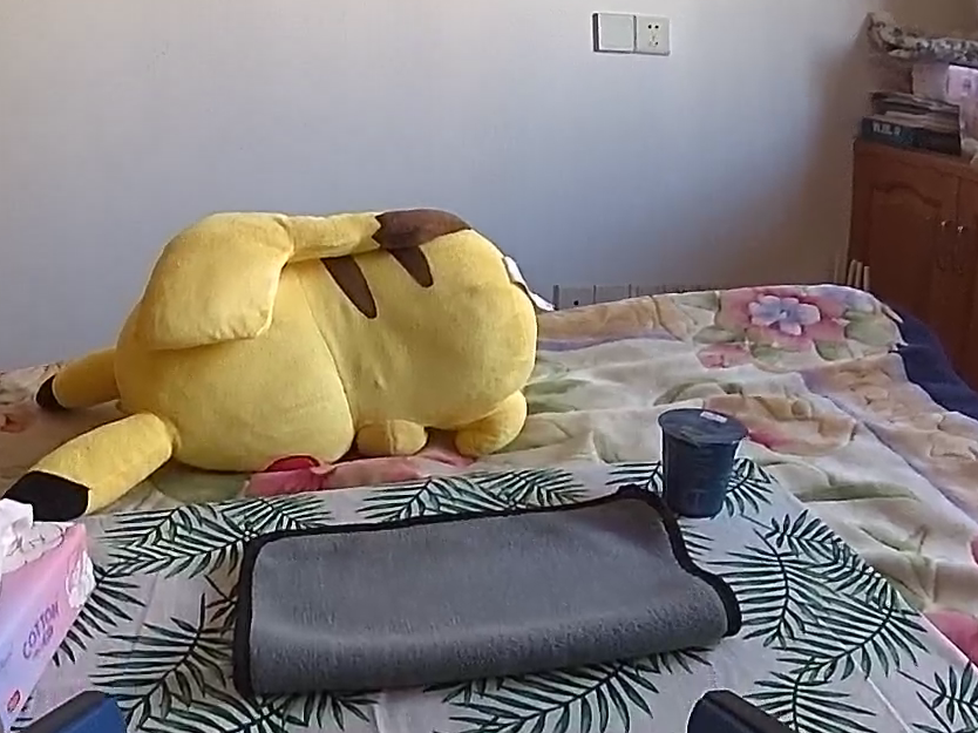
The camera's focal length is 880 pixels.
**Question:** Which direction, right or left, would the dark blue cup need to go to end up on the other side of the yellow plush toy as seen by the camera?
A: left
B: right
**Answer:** A

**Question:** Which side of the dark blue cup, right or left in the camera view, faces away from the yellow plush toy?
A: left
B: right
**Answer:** B

